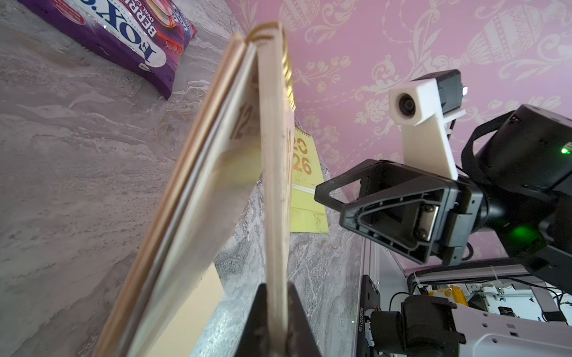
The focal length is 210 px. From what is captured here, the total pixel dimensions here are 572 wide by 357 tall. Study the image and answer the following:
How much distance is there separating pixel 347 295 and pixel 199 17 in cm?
55.7

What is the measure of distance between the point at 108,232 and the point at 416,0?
589 millimetres

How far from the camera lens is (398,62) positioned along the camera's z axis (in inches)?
18.48

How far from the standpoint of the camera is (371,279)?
1.782 ft

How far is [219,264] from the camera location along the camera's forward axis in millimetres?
248

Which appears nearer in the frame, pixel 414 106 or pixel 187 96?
pixel 414 106

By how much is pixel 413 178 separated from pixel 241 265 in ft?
0.696

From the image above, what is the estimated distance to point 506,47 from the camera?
1.333ft

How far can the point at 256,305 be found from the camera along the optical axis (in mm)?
78

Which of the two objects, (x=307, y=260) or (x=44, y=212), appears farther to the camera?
(x=307, y=260)

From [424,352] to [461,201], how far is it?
29.6 centimetres

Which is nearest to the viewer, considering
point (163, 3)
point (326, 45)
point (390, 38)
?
point (163, 3)

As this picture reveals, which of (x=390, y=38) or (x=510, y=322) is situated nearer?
(x=510, y=322)

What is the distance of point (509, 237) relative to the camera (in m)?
0.215

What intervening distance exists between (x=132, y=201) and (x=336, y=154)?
52.6 centimetres

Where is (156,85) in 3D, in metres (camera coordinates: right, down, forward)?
(-0.153, -0.103, 0.244)

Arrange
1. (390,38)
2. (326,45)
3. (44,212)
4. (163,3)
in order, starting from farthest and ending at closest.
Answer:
1. (326,45)
2. (390,38)
3. (163,3)
4. (44,212)

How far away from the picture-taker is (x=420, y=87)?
0.559 ft

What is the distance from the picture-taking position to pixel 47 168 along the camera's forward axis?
0.525 feet

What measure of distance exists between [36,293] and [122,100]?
0.562 ft

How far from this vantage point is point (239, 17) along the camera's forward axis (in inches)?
20.46

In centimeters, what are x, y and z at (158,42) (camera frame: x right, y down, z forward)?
(-15.3, -15.4, 24.6)

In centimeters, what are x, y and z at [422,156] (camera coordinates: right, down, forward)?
(12.4, -2.0, 20.2)
